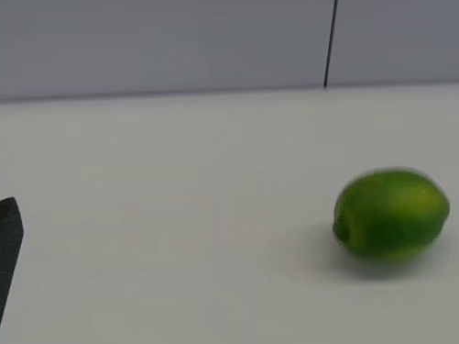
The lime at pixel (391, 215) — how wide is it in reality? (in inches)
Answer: About 3.1in.
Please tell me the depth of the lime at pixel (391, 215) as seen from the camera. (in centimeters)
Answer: I'd say 40.3cm.
